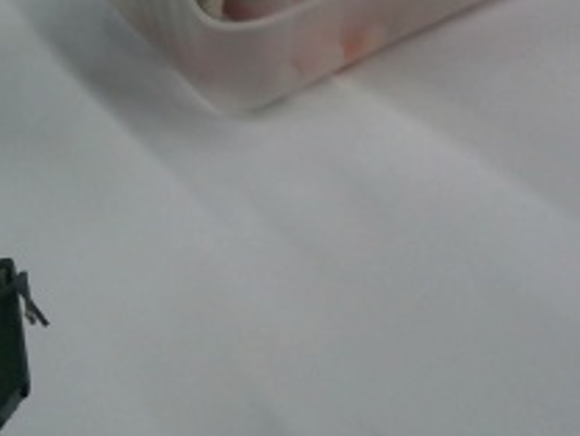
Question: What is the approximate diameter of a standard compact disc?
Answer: About 12 centimetres

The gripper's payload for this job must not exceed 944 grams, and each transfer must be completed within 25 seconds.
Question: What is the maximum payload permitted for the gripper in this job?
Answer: The maximum permitted payload is 944 grams.

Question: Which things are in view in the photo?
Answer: A translucent plastic container, a white surface and part of a dark object at the left edge

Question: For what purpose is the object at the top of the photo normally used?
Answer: Holding or storing items

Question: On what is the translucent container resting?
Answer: On the white surface

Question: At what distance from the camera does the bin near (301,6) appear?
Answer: approx. 22.8cm

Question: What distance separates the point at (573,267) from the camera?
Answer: approx. 22.0cm

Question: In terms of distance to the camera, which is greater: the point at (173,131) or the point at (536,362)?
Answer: the point at (173,131)

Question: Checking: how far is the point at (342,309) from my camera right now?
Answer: approx. 20.7cm

